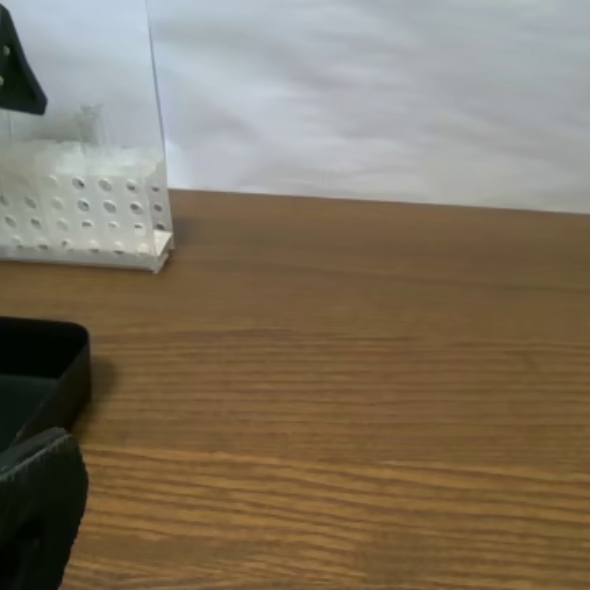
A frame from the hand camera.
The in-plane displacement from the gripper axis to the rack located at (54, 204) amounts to 24.2cm left and 6.4cm down.
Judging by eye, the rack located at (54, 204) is 43.8cm from the camera.
